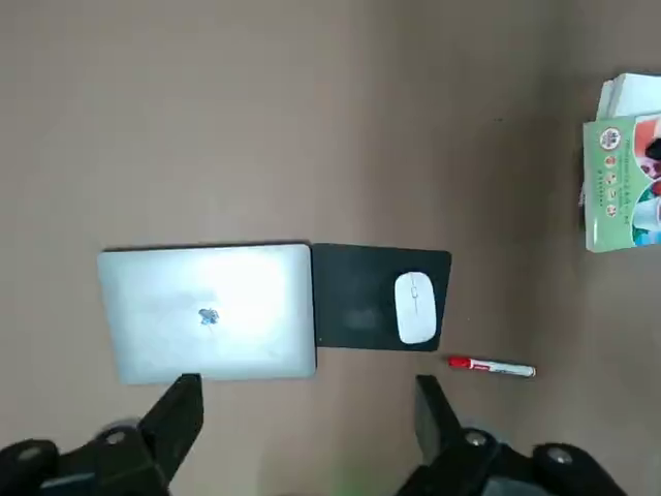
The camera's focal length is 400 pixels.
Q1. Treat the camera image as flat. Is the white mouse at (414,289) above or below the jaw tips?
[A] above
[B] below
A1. [A]

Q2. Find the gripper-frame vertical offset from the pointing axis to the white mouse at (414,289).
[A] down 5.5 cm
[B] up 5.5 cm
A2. [A]

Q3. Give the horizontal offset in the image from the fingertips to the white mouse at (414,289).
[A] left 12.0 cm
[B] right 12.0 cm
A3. [B]

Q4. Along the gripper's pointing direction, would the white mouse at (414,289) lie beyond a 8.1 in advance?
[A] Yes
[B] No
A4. [A]

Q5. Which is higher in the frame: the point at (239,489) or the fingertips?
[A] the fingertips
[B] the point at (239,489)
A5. [A]

